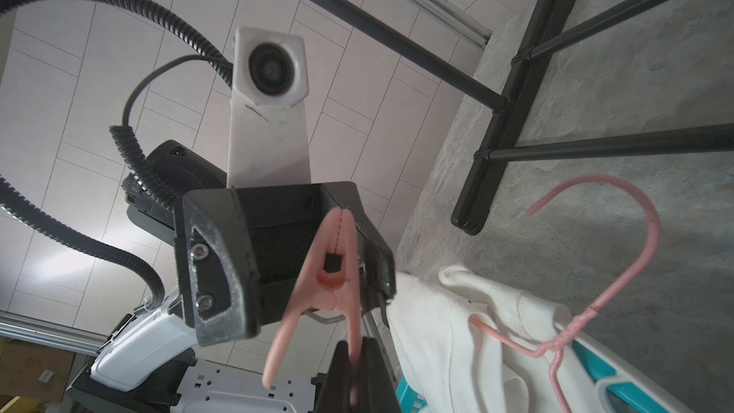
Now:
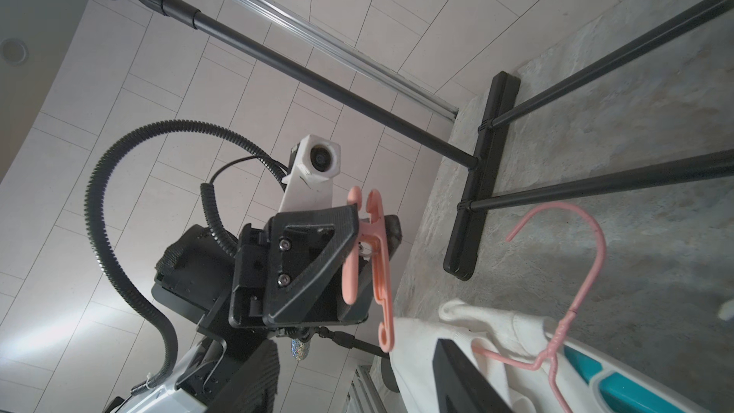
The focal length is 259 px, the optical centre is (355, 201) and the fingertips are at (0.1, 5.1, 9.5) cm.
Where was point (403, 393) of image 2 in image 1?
[394, 340]
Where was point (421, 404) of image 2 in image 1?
[411, 360]
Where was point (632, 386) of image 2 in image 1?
[644, 397]
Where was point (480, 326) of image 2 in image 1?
[481, 298]
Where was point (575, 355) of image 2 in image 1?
[585, 352]
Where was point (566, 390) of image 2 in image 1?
[567, 383]
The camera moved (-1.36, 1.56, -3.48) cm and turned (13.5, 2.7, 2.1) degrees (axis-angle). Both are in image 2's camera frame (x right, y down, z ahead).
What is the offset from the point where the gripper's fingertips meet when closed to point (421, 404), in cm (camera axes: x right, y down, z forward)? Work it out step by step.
Match in image 1: (411, 360)
Lens distortion: small
Without the rotation = (411, 360) rotated by (-13.5, -2.7, -2.1) degrees = (416, 455)
Parallax in y = 455 - 404 = 51 px
Pixels from centre = 455 - 201 = 254 px
Depth = (focal length * move down - pixels from centre * move ahead) / parallax = (259 * 1.56 - 254 * (-3.48)) / 51 = (404.04 - (-883.92)) / 51 = 1287.96 / 51 = 25.3 cm
Right of the camera ≈ 6.5 cm
Down from the camera ≈ 18.5 cm
From the fingertips = (right, down, depth) - fingertips = (6.5, 18.5, 25.3) - (0.1, 5.1, 9.5) = (6.4, 13.4, 15.8) cm
Between the fingers? no
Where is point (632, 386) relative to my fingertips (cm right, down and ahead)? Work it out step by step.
Match in image 1: (644, 397)
Lens distortion: small
Without the rotation = (644, 397) rotated by (-13.5, -2.7, -2.1) degrees = (690, 485)
Parallax in y = 485 - 386 = 99 px
Pixels from centre = 485 - 201 = 284 px
Depth = (focal length * move down - pixels from centre * move ahead) / parallax = (259 * 1.56 - 284 * (-3.48)) / 99 = (404.04 - (-988.32)) / 99 = 1392.36 / 99 = 14.1 cm
Right of the camera ≈ 15.2 cm
Down from the camera ≈ 9.4 cm
From the fingertips = (right, down, depth) - fingertips = (15.2, 9.4, 14.1) - (0.1, 5.1, 9.5) = (15.1, 4.3, 4.6) cm
Between the fingers? no
